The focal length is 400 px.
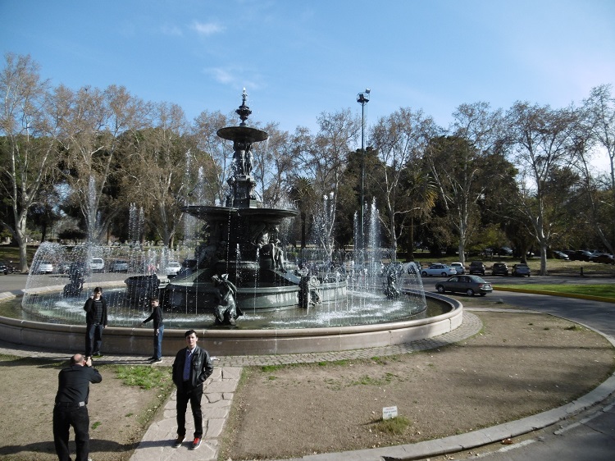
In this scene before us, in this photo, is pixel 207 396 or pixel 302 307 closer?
pixel 207 396

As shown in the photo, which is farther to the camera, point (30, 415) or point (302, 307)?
point (302, 307)

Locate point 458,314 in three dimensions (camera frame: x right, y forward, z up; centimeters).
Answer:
(466, 1232, -259)

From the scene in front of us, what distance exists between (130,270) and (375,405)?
1431 inches

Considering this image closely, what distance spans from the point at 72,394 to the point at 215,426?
1928 mm

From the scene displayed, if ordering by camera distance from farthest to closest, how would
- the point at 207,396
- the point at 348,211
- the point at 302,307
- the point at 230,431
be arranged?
the point at 348,211 → the point at 302,307 → the point at 207,396 → the point at 230,431

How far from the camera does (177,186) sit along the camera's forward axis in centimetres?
4472

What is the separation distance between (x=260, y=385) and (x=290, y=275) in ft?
28.3

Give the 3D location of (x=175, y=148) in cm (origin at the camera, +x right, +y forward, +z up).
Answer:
(-1463, 4441, 916)

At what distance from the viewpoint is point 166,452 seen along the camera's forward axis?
4.68m

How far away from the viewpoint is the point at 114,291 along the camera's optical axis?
1823 centimetres

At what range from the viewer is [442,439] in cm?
508

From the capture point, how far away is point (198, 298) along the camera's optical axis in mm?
13086

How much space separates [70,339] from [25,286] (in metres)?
18.0

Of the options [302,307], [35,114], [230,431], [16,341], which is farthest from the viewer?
[35,114]

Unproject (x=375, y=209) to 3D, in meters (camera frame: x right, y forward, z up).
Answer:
(7.94, 46.34, 2.42)

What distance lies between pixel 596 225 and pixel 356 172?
25071 mm

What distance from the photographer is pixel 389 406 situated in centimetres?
602

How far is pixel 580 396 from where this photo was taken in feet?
21.9

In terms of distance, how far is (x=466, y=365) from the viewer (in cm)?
832

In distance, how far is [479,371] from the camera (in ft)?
26.1

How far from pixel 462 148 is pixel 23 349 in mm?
39421

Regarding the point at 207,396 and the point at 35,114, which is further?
the point at 35,114
